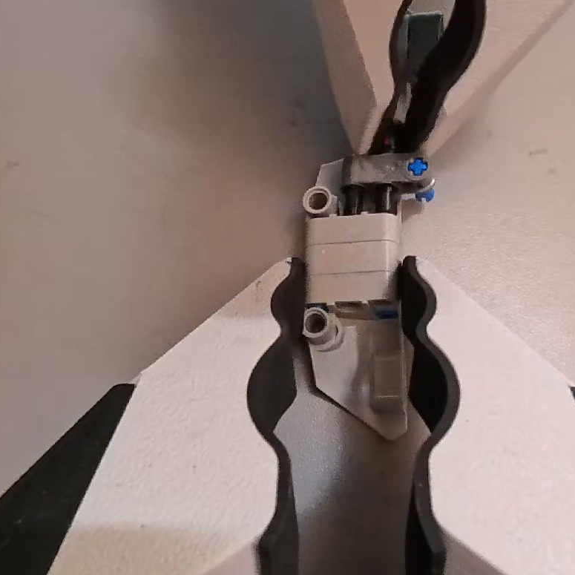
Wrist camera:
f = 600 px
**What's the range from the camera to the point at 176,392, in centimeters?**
~9.3 centimeters

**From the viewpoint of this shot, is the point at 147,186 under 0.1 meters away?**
no

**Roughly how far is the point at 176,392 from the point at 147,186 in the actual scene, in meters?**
~0.088 meters

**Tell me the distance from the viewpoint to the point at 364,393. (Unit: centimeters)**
~14.3 centimeters

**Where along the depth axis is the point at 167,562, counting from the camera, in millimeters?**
~68 millimeters

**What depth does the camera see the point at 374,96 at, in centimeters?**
~13.2 centimeters

